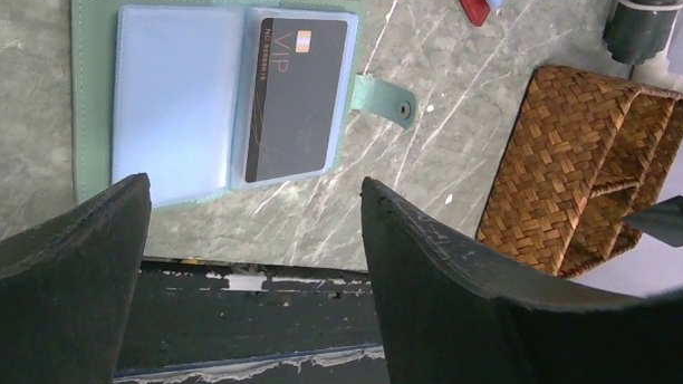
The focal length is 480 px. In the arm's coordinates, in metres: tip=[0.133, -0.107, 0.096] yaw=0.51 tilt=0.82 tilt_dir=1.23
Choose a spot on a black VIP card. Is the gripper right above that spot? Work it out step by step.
Black VIP card: at (300, 59)
Spot straight below the gripper: (143, 113)
Error right in the picture ≈ 0.082 m
Error up in the picture ≈ 0.014 m
Picture right, in the arm's axes = (cos(yaw), sin(yaw)) = (cos(0.51), sin(0.51)) = (0.873, 0.488)
Picture up, in the arm's axes = (-sin(yaw), cos(yaw)) = (-0.488, 0.873)
Move = error right × picture right + error up × picture up = 0.082 × (0.873, 0.488) + 0.014 × (-0.488, 0.873) = (0.065, 0.052) m
New position = tip + move = (0.133, -0.107) + (0.065, 0.052) = (0.198, -0.055) m
Length of the move = √(0.065² + 0.052²) = 0.083 m
Lined up (within 0.02 m)? 0.083 ≥ 0.02, so no
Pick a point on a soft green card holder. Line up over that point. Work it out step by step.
Soft green card holder: at (378, 98)
Spot straight below the gripper: (143, 113)
Error right in the picture ≈ 0.146 m
Error up in the picture ≈ -0.020 m (measured in the arm's xy plane; from this camera angle, the point appears above the landing spot)
Picture right, in the arm's axes = (cos(yaw), sin(yaw)) = (cos(0.51), sin(0.51)) = (0.873, 0.488)
Picture up, in the arm's axes = (-sin(yaw), cos(yaw)) = (-0.488, 0.873)
Move = error right × picture right + error up × picture up = 0.146 × (0.873, 0.488) + (-0.020) × (-0.488, 0.873) = (0.137, 0.054) m
New position = tip + move = (0.133, -0.107) + (0.137, 0.054) = (0.270, -0.053) m
Length of the move = √(0.137² + 0.054²) = 0.147 m
Lined up before moving (within 0.02 m)? 0.147 ≥ 0.02, so no
